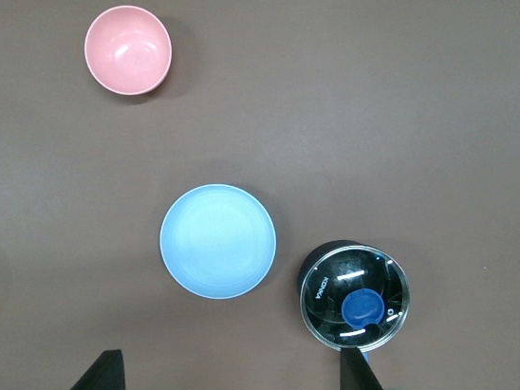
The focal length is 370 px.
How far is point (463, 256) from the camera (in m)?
0.652
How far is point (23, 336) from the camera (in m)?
0.674
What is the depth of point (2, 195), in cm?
65.0
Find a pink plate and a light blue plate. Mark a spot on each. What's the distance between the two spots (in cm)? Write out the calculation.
Pink plate: pixel (126, 48), depth: about 61.6 cm
Light blue plate: pixel (217, 236), depth: about 65.2 cm
Gap across the image: about 35.2 cm
Depth gap = 65.2 - 61.6 = 3.6 cm
Total distance = sqrt(gap across the image^2 + depth gap^2) = sqrt(35.2^2 + 3.6^2) = 35.4 cm
